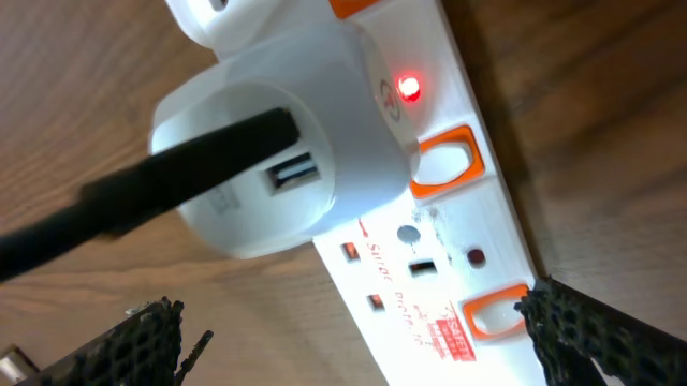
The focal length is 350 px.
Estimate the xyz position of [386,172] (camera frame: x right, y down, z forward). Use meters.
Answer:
(0.010, -0.004, 0.075)

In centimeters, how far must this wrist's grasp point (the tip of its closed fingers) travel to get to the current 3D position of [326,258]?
3.5

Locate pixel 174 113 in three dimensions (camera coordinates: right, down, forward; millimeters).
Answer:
(-40, -19, 84)

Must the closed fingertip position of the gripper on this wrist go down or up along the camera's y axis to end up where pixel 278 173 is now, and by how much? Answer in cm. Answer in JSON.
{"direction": "up", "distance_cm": 3.9}

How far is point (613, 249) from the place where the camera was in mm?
115

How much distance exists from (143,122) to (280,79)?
0.438ft

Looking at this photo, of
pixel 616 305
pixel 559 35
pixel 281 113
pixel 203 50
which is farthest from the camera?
pixel 203 50

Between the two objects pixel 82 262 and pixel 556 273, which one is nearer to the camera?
pixel 556 273

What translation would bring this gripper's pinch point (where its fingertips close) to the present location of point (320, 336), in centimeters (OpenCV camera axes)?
(-1.0, 4.3, 9.3)

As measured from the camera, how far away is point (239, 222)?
8.8 cm

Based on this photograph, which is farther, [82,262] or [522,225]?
[82,262]

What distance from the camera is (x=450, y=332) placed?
0.388 ft

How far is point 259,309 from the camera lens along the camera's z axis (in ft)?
0.648

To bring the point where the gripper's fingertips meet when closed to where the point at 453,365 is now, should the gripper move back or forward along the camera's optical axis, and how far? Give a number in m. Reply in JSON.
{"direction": "forward", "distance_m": 0.029}

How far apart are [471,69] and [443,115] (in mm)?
24

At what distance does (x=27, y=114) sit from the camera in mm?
204

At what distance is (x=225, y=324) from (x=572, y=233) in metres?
0.193

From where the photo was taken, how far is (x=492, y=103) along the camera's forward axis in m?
0.109

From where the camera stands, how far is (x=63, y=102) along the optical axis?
0.187 m

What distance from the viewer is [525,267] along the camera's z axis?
0.109 metres

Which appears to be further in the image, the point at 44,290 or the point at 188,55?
the point at 44,290

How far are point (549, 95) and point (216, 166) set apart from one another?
9.9 centimetres

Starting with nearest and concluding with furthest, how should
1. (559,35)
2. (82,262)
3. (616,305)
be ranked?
(559,35), (616,305), (82,262)

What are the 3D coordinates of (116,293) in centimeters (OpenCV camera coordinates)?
(-16.4, 7.5, 25.3)

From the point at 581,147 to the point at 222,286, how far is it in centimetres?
18.4

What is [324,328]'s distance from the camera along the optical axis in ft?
0.603

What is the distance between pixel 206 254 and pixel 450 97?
6.19 inches
